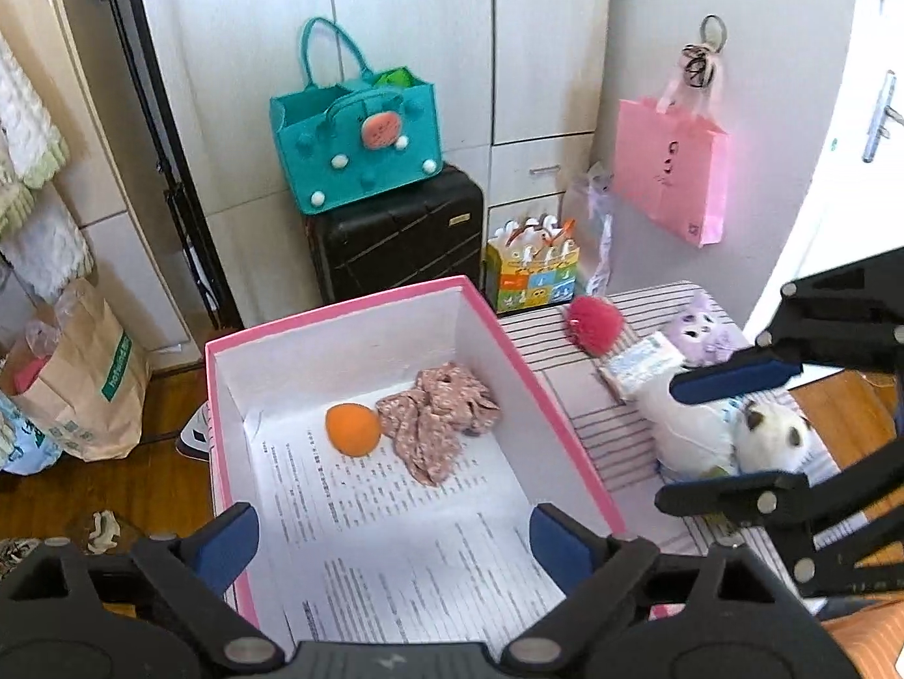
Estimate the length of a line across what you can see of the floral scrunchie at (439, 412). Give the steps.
True size ≈ 8.6 cm
Edges: (395, 452), (487, 387)
Size in pixels = √((487 - 395)² + (452 - 387)²) = 113 px
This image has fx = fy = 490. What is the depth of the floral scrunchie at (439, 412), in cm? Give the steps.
Depth = focal length · true size / size in pixels = 490 · 8.6 / 113 = 37.3 cm
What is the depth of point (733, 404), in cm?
38.0
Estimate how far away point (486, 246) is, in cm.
131.9
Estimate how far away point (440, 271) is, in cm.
100.7
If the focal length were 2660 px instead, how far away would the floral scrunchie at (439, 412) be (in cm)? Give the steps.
Depth = focal length · true size / size in pixels = 2660 · 8.6 / 113 = 202.4 cm
